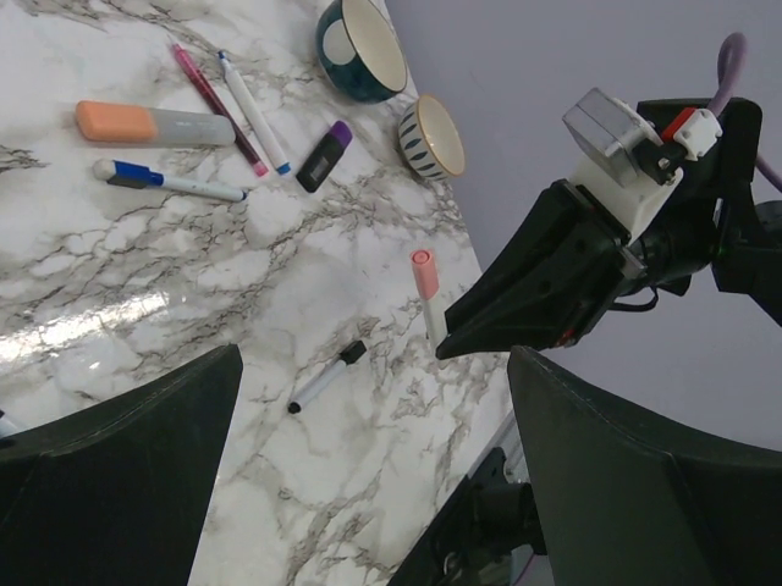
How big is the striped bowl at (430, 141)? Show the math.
Real size ≈ 9.9 cm
Opposite edges: (415, 103), (444, 178)
Size in the image = √((444 - 415)² + (178 - 103)²) = 80 px
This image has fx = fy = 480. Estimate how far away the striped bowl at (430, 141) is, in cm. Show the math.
Depth = focal length · real size / size in the image = 480 · 9.9 / 80 = 59.4 cm
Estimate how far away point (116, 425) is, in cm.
8.6
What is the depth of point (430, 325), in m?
0.29
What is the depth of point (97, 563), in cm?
7.9
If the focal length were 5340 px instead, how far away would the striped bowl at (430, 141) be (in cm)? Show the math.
Depth = focal length · real size / size in the image = 5340 · 9.9 / 80 = 660.8 cm
